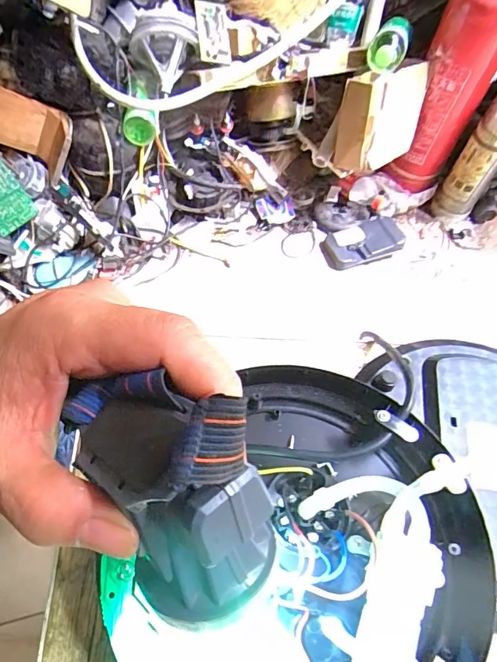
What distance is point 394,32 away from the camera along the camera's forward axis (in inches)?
36.12

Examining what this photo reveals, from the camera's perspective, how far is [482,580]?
0.251 meters

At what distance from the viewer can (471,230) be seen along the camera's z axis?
3.935 feet

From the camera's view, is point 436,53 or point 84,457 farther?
point 436,53

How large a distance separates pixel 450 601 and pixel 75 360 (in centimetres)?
25.3

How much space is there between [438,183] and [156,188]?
2.198ft

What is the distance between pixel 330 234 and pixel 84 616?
101.7 cm

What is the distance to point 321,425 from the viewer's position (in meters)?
0.308

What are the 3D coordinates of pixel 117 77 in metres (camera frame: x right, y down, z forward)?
(-0.260, -0.482, 0.902)

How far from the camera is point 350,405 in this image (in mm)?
304

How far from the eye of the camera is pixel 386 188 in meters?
1.186

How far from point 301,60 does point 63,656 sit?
3.589 feet

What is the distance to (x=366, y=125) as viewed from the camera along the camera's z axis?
3.168ft

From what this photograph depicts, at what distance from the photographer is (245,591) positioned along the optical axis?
150 millimetres

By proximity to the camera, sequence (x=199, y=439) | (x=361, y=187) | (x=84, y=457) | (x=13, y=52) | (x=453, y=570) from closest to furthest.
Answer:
1. (x=199, y=439)
2. (x=84, y=457)
3. (x=453, y=570)
4. (x=13, y=52)
5. (x=361, y=187)

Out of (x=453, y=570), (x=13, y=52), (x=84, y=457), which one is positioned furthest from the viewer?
(x=13, y=52)

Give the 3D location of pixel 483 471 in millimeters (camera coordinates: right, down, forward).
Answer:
(162, 101, 317)

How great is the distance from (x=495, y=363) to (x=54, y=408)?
1.141 feet

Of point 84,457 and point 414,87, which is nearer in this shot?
point 84,457

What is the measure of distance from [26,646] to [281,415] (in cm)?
61.5

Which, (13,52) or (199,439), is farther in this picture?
(13,52)

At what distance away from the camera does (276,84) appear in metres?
0.978

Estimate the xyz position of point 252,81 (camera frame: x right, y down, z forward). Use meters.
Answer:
(-0.001, -0.491, 0.963)
